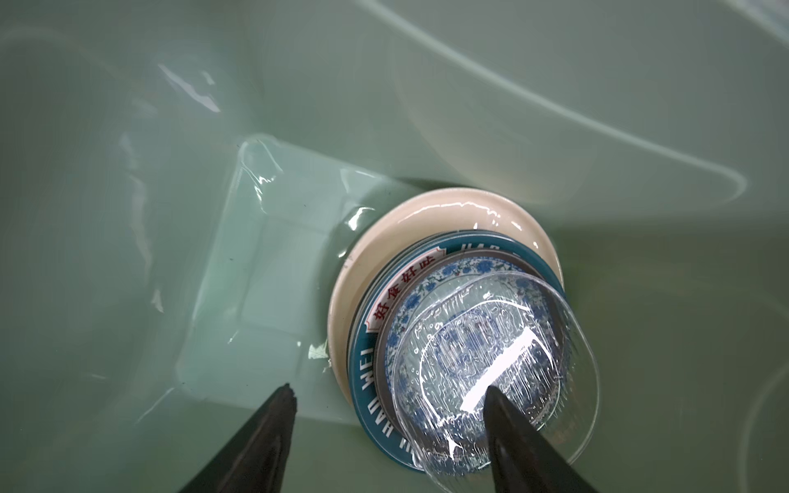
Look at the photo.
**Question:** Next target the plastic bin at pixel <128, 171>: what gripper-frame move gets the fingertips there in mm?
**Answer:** left by 118 mm, up by 58 mm and forward by 62 mm

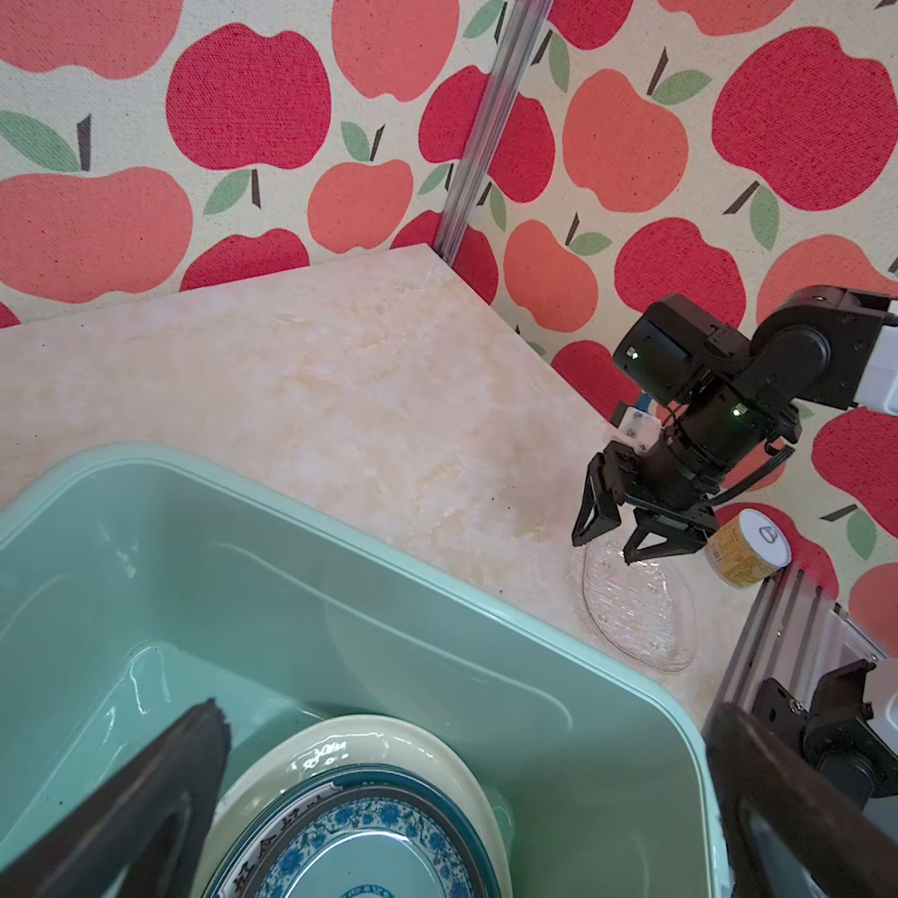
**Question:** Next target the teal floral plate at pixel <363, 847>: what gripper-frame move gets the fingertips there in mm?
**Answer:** left by 61 mm, down by 251 mm and forward by 103 mm

